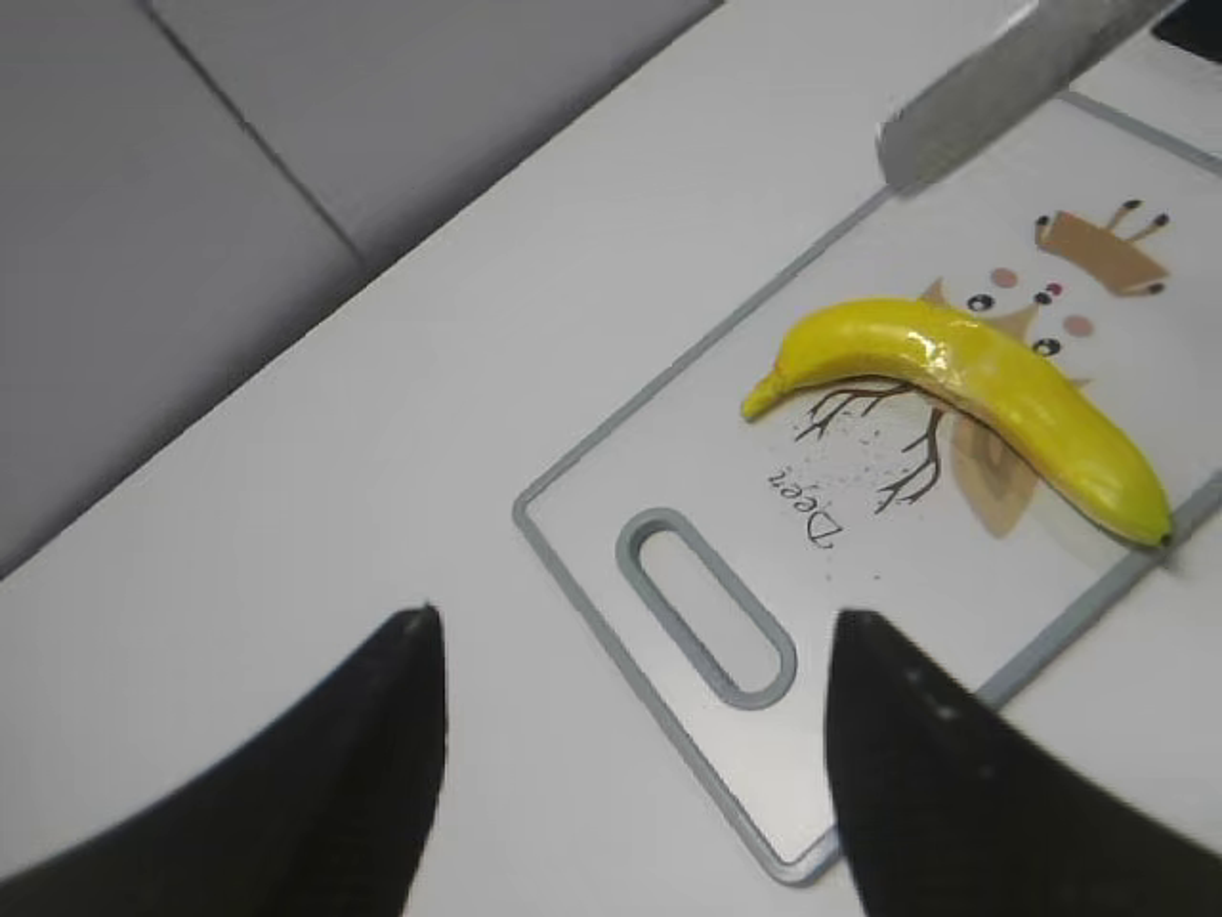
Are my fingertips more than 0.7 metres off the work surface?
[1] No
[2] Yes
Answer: 1
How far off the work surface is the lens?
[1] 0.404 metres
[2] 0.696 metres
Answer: 1
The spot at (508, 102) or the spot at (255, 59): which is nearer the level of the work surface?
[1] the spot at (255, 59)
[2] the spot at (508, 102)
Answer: 2
